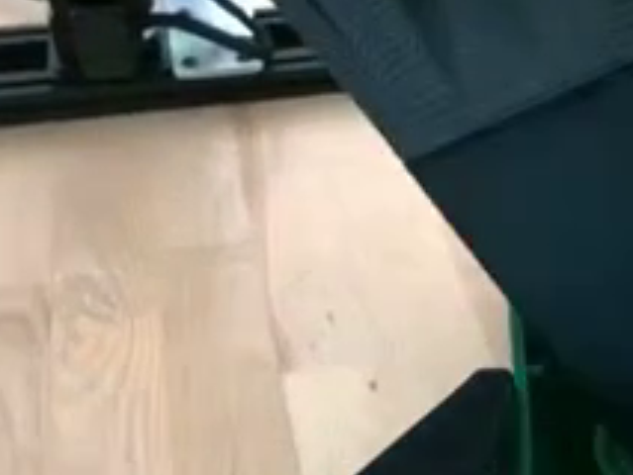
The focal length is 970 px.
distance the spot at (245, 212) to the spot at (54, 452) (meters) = 0.16
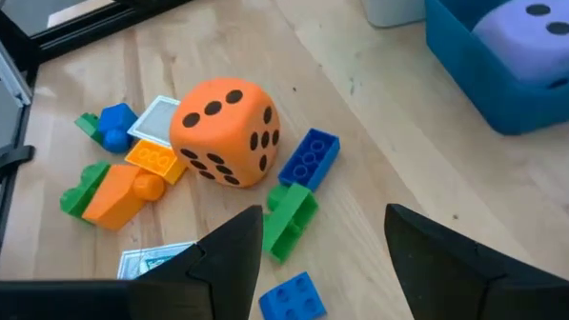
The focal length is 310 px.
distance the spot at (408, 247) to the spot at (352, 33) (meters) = 0.39
